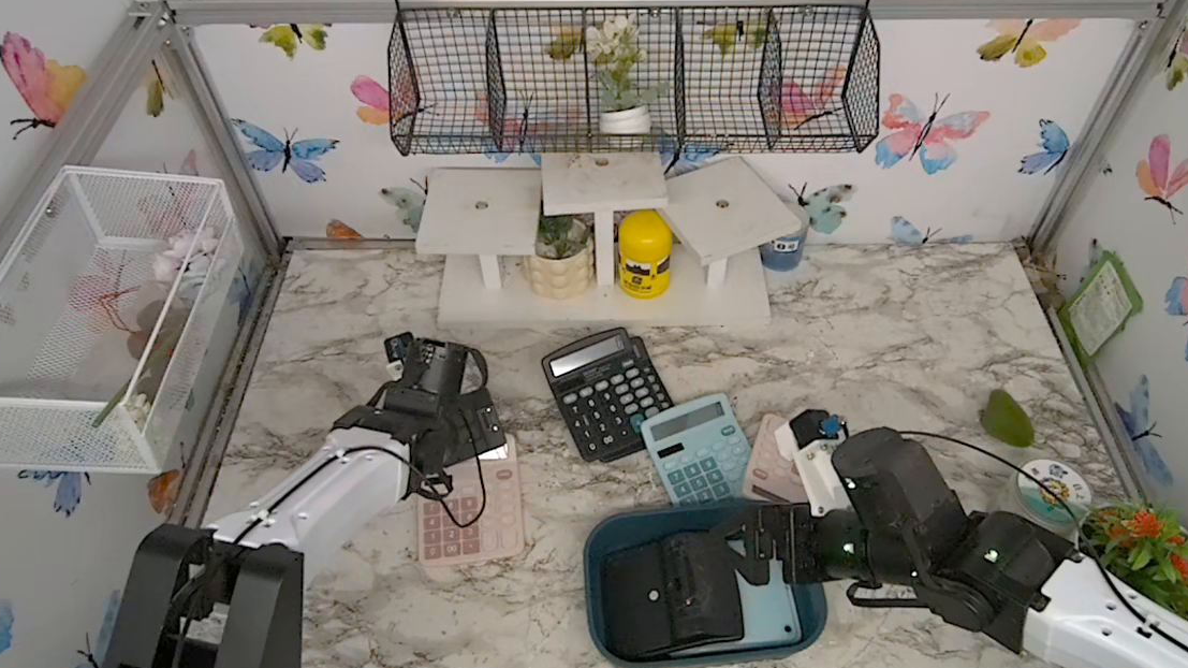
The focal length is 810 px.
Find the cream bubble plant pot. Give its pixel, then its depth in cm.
(561, 264), 109.3 cm
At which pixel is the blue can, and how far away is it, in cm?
(785, 253), 116.9 cm
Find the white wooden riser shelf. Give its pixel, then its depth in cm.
(483, 227), 104.2 cm
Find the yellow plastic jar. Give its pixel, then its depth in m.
(645, 240), 1.072 m
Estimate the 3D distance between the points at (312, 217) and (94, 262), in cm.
44.1
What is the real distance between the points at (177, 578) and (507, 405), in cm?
61.0
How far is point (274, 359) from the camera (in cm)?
110.0
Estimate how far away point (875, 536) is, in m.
0.642
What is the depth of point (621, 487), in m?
0.977
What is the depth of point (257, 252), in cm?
124.0
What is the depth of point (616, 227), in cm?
108.3
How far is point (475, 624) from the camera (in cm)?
87.6
